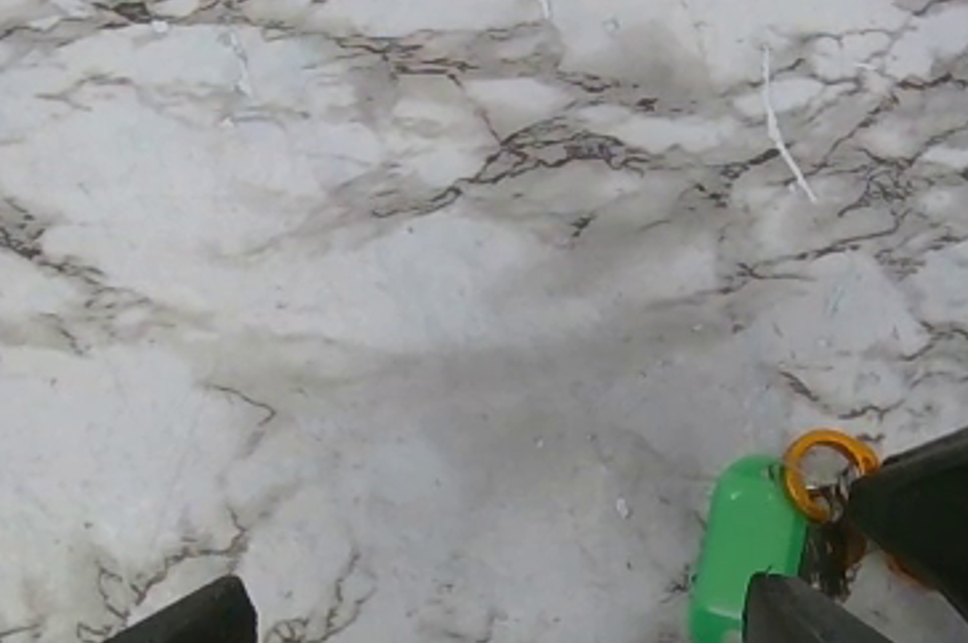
Question: Seen from the wrist camera, should the robot steer its gripper right or left to approach the orange carabiner?
a. right b. left
Answer: a.

Question: Scanning sideways across the image, starting from which edge, left or right, would the orange carabiner turn up later?
a. right b. left
Answer: b.

